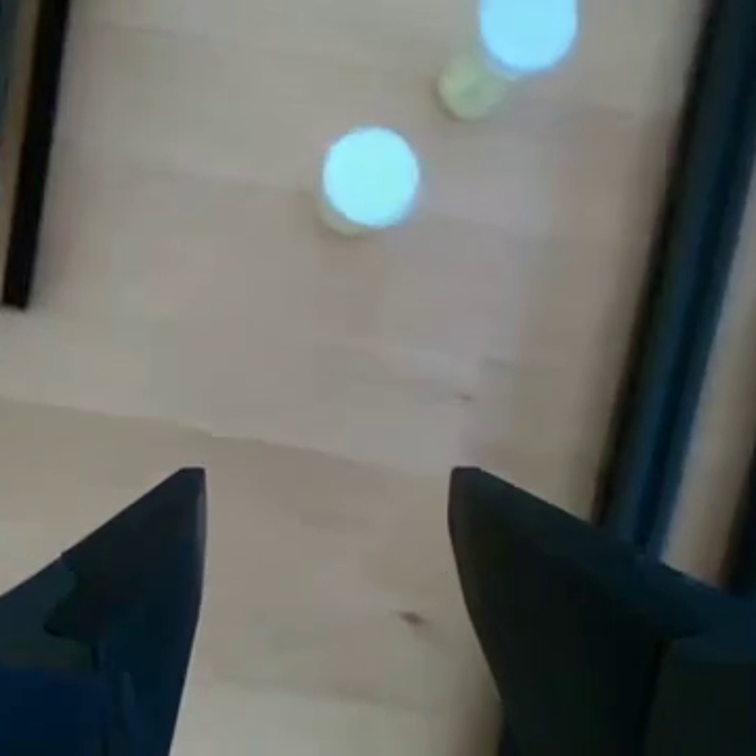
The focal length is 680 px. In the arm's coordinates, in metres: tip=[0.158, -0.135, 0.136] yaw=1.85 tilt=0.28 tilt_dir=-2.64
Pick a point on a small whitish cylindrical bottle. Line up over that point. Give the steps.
Small whitish cylindrical bottle: at (505, 38)
Spot straight below the gripper: (331, 382)
Gap right in the image ~ 0.045 m
Gap up in the image ~ 0.100 m
Image right, in the arm's axes = (cos(yaw), sin(yaw)) = (cos(1.85), sin(1.85)) = (-0.276, 0.961)
Image up, in the arm's axes = (-sin(yaw), cos(yaw)) = (-0.961, -0.276)
Move = gap right * image right + gap up * image up = 0.045 * (-0.276, 0.961) + 0.100 * (-0.961, -0.276) = (-0.109, 0.016) m
New position = tip + move = (0.158, -0.135) + (-0.109, 0.016) = (0.049, -0.119) m
Distance to move = sqrt((-0.109)**2 + 0.016**2) = 0.110 m
Lined up to begin with (within 0.02 m)? 0.110 >= 0.02, so no
